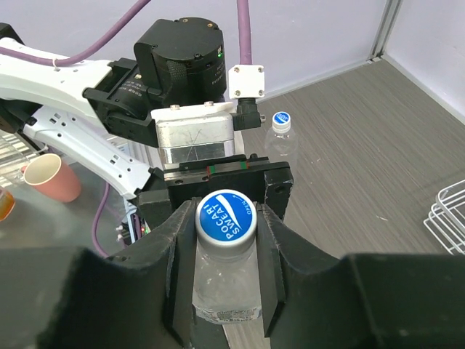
1. Would the gripper still be short of the labelled bottle at (281, 141) after advancing 50 cm in the direction it points?
No
2. what's the side-to-side gap from the fingers to the labelled bottle at (281, 141)
Give it in cm.
8.5 right
3. What's the distance between the gripper's fingertips and the cap at (227, 214)? Give it in cm. Number only.
2.1
